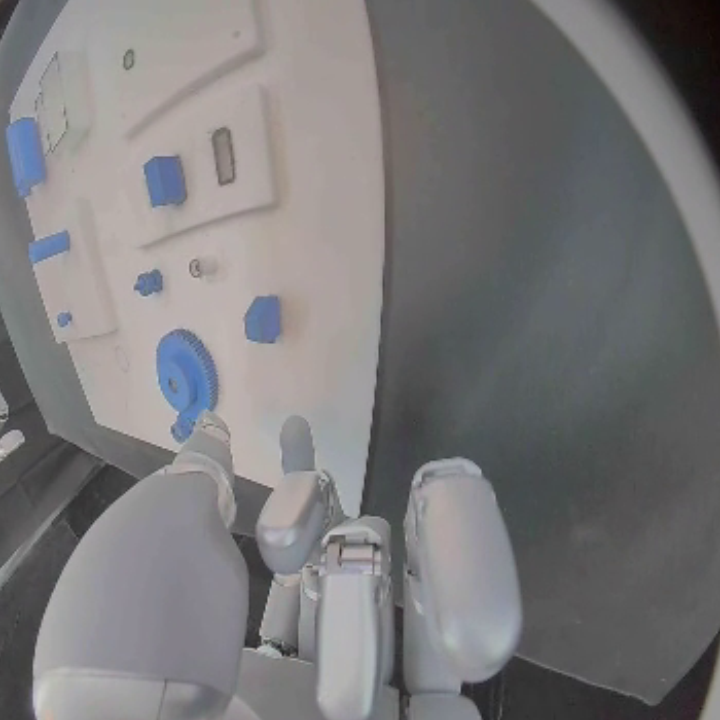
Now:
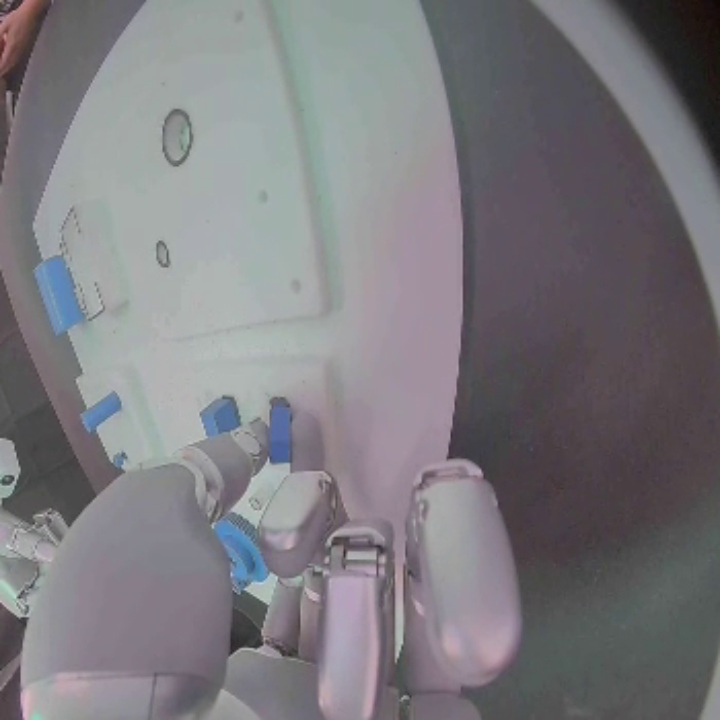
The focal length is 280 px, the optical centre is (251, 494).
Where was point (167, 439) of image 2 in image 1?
[114, 267]
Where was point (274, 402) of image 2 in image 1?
[216, 136]
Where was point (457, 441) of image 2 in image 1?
[391, 131]
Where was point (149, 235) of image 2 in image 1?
[119, 52]
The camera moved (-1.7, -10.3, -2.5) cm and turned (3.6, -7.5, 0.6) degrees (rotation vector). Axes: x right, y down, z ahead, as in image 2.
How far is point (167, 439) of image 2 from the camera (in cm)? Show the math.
In image 1: (114, 267)
Lens distortion: too large to triangulate
Depth ≈ 24.3 cm
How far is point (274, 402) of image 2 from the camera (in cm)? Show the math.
In image 1: (216, 136)
Lens distortion: too large to triangulate
Depth ≈ 13.3 cm
